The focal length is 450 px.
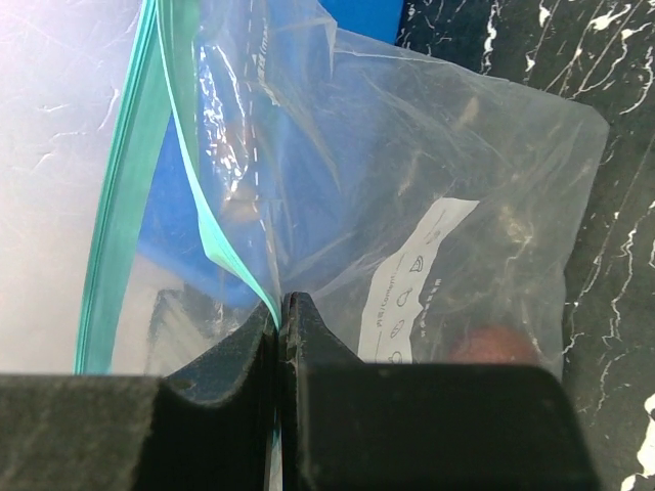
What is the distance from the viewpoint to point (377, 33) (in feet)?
1.248

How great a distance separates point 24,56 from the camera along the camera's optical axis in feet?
1.621

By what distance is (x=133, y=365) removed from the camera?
0.687m

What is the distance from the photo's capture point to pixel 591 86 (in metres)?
0.291

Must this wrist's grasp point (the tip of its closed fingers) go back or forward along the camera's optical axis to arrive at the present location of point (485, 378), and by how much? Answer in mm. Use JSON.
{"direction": "back", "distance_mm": 114}

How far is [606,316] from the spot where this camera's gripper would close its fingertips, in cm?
22.2

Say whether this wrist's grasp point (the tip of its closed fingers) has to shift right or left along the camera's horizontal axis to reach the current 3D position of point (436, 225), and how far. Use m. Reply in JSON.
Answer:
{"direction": "right", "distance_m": 0.070}

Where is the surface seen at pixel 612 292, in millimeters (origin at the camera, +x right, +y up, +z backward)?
(170, -28, -271)

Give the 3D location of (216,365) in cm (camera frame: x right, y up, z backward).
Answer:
(-2.2, -2.4, -8.6)

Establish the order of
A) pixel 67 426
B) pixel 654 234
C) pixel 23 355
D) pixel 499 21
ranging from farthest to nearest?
pixel 23 355 → pixel 499 21 → pixel 654 234 → pixel 67 426

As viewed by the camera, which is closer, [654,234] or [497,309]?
[497,309]

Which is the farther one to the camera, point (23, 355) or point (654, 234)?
point (23, 355)

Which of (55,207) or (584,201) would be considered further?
(55,207)

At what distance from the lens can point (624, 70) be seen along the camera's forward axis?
10.96 inches

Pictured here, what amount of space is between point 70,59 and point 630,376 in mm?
631

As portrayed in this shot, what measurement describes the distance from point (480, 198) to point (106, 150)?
0.527 m

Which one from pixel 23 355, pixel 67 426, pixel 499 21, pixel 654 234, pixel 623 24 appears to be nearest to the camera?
pixel 67 426

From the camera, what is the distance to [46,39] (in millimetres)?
502

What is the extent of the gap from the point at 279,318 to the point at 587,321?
0.770ft

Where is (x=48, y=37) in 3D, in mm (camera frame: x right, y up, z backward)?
(-327, 244, -502)

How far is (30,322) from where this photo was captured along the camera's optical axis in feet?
1.976

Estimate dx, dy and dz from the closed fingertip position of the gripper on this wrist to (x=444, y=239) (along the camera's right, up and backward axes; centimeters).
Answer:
(7.4, 2.1, -8.0)

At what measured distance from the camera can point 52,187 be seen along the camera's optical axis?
56.0 cm

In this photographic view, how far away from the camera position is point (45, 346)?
62.8 cm

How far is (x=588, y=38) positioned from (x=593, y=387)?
0.729 ft

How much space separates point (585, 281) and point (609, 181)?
0.063 m
